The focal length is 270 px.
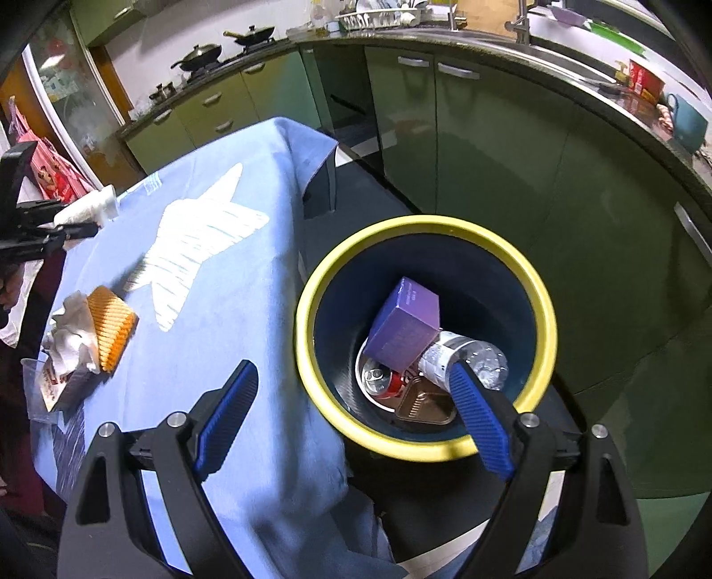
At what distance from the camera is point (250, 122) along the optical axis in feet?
4.702

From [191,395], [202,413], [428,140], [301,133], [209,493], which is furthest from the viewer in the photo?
[428,140]

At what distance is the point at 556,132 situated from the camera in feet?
1.091

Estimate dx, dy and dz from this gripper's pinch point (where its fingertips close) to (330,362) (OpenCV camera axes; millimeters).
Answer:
(-24, 38, 153)

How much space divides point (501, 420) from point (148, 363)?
10.06 inches

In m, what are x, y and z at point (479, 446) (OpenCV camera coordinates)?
(0.043, 0.052, 0.075)

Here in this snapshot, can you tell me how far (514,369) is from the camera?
0.703 ft

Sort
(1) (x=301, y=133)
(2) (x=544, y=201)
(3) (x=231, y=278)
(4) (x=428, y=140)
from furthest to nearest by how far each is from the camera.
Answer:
(4) (x=428, y=140)
(2) (x=544, y=201)
(1) (x=301, y=133)
(3) (x=231, y=278)

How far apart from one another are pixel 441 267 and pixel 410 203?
36.63 inches

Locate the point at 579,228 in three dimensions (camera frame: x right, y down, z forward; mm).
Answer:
(452, -126, 394)

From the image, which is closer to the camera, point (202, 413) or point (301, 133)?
point (202, 413)

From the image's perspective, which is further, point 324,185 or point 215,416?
point 324,185

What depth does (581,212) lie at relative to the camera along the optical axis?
1.223 feet

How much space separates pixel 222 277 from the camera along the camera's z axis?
0.717 feet

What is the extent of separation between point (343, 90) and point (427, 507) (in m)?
1.656

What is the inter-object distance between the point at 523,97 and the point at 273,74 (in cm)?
154.2

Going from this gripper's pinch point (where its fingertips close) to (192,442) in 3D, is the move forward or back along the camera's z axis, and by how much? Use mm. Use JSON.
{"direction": "back", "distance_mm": 68}

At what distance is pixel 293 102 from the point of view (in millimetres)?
1444

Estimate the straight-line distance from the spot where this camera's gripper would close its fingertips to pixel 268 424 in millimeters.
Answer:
71

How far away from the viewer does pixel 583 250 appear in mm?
409

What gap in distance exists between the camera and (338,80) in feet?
3.387

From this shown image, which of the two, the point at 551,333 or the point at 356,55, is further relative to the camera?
the point at 356,55

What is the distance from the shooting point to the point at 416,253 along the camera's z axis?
0.957 feet

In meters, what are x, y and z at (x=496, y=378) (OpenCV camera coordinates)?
(0.131, 0.079, 0.217)

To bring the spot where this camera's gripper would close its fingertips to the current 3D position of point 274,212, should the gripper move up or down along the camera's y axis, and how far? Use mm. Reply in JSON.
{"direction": "up", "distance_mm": 114}

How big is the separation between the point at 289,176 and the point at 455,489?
81.2 cm

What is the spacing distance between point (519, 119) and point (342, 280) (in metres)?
0.498
